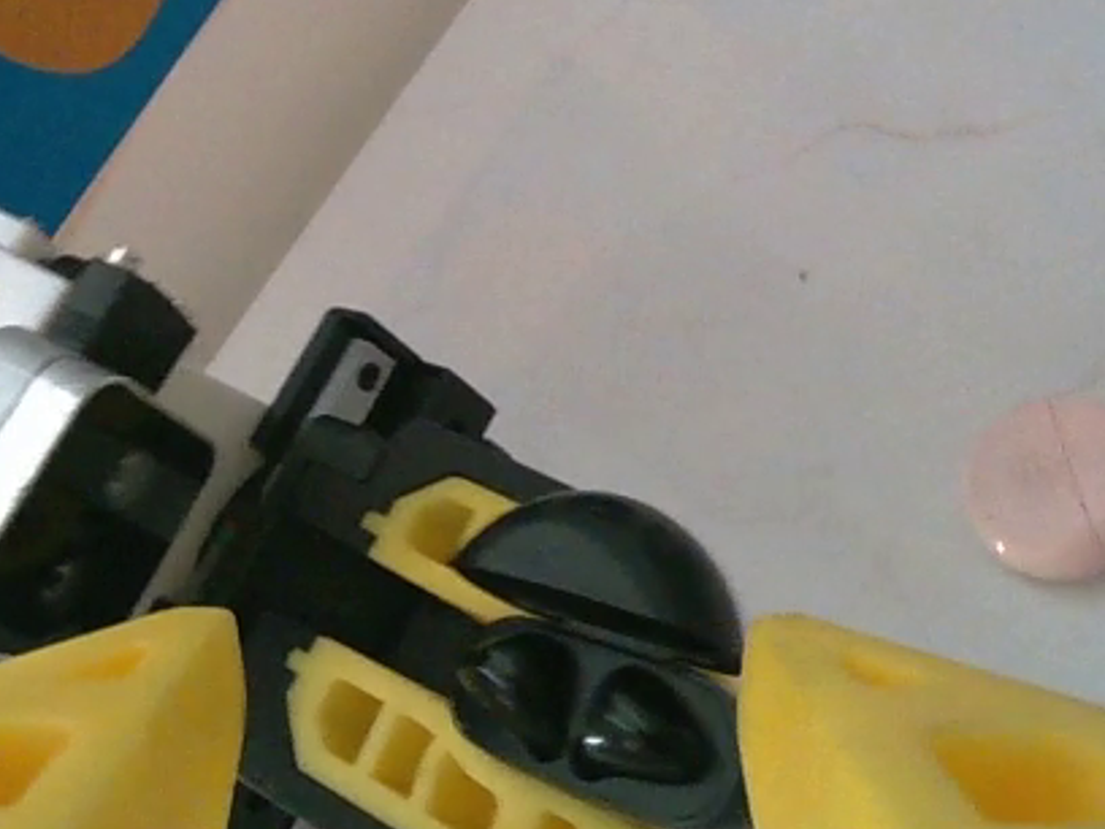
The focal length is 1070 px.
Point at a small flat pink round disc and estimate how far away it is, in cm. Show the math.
Pixel: (1068, 486)
Endpoints: (1068, 396), (1068, 583)
Span in pixels = 583 - 396 = 187 px
Real span ≈ 4.9 cm
Distance = focal length × real span / span in pixels = 1070 × 4.9 / 187 = 28.0 cm
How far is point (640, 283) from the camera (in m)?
0.469
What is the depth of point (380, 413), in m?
0.221
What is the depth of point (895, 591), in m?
0.311
